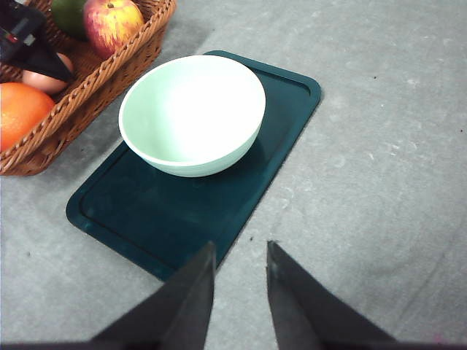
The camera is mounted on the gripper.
Determine whether the bowl is narrower than 320 millimetres.
Answer: Yes.
Work out how far the tray is from the camera's viewpoint. (in mm) Tell me briefly.
Answer: 308 millimetres from the camera.
Tell me the distance between the egg at (43, 81) and the tray at (183, 211). (in mm) Tell me briefly.
Answer: Estimated: 233 millimetres.
Tell me how far into the scene the egg sits, measured from the camera. (in mm) Tell me briefly.
Answer: Maybe 378 millimetres.
